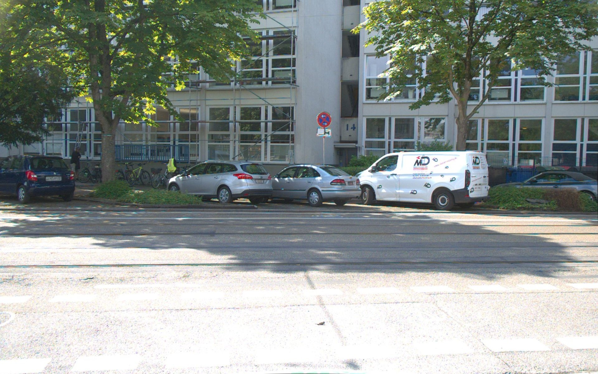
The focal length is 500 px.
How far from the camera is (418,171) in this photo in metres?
17.5

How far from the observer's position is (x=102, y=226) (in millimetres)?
10998

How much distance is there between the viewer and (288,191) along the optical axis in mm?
18502

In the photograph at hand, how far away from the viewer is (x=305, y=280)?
21.4 ft

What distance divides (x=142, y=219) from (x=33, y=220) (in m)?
2.53

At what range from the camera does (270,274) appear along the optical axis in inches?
271

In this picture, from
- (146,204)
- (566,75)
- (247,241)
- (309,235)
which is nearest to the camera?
(247,241)

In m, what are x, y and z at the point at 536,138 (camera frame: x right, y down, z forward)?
(15.75, -2.91, 34.01)

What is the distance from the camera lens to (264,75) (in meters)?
26.2

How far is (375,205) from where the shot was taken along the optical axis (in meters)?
18.4

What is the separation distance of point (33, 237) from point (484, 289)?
8.15m

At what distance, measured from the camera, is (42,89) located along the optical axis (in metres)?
19.8

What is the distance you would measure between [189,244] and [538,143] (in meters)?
27.3

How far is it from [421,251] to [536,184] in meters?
13.3

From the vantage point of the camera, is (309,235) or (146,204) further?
(146,204)

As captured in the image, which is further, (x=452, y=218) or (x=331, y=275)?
(x=452, y=218)

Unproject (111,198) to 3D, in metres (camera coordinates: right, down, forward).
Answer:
(-6.69, 0.47, 17.54)

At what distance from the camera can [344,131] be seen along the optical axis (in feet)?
108

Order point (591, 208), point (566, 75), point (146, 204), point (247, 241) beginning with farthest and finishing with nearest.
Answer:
point (566, 75) > point (591, 208) > point (146, 204) > point (247, 241)

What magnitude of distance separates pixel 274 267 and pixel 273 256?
78cm

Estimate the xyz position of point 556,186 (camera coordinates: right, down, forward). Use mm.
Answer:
(9704, 110, 19313)

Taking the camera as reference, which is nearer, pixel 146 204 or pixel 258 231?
pixel 258 231

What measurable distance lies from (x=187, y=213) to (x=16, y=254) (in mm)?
6956
